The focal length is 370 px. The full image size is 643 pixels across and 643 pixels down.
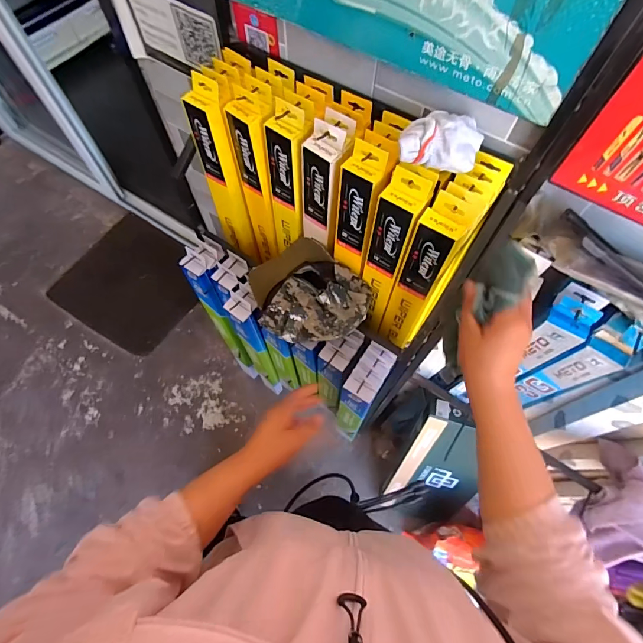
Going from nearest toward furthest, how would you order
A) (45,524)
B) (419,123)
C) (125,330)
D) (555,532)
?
(555,532) → (419,123) → (45,524) → (125,330)

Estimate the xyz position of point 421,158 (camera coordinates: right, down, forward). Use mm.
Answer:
(120, -197, 452)

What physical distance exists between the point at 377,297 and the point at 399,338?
104mm

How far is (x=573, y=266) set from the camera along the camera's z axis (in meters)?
0.463

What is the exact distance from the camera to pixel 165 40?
70.4 centimetres

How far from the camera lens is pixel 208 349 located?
4.920 feet

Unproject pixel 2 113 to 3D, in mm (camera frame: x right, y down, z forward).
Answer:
(-1468, -959, 1722)

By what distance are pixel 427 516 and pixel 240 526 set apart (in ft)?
3.187

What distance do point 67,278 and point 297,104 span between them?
1496mm

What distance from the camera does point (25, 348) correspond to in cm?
147.8

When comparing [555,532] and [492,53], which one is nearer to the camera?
[555,532]

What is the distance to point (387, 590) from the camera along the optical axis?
0.261 meters

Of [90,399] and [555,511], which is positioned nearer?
[555,511]

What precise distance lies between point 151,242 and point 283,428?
1.725m

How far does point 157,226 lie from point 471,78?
1.763m

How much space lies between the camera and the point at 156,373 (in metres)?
1.436

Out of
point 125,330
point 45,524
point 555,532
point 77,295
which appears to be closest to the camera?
point 555,532

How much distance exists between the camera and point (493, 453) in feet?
1.252

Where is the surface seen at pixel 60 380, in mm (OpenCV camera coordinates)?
(-985, 224, 1412)

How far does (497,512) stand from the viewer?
0.366 meters

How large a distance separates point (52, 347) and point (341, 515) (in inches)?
55.22

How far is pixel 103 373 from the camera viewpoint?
1438 millimetres
